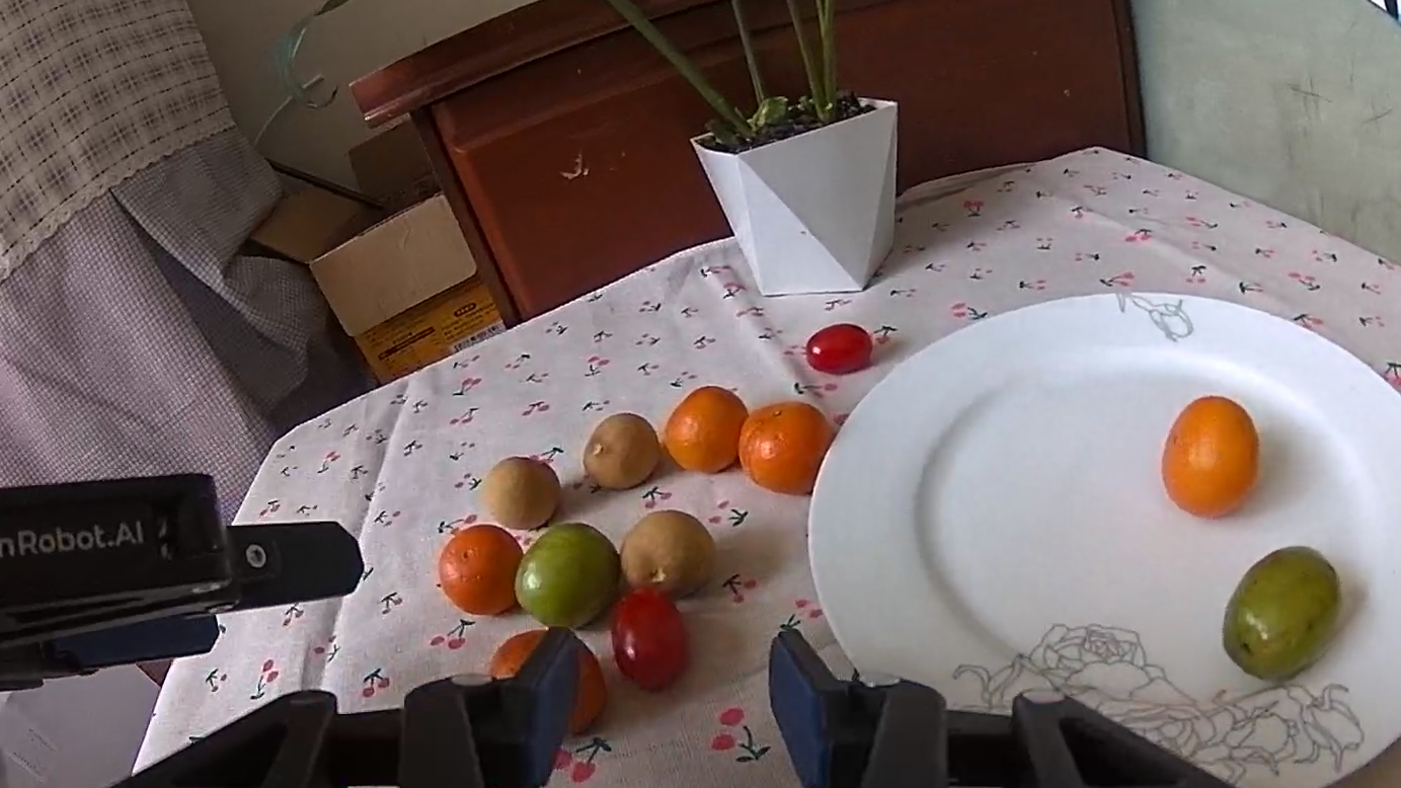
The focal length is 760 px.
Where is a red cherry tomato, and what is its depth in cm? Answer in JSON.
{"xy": [648, 631], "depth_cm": 19.8}
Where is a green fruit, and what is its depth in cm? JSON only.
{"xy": [569, 567], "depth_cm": 21.7}
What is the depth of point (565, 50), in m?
0.35
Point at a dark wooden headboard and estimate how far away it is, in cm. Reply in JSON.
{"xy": [975, 14], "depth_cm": 36.4}
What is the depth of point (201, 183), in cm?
47.1
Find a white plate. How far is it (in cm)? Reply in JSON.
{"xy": [997, 540], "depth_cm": 19.8}
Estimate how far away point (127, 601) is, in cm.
9.8
